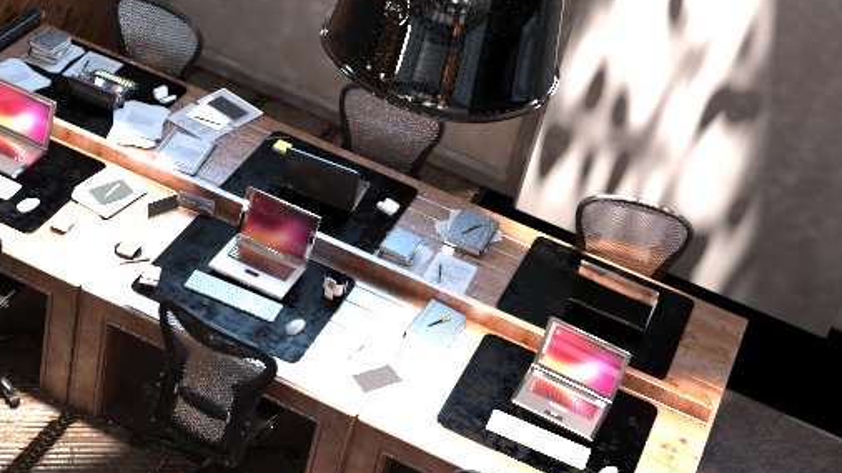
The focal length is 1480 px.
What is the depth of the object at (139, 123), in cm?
765.3
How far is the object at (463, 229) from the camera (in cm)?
741.1
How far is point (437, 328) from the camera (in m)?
6.667
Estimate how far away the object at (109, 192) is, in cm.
709.8
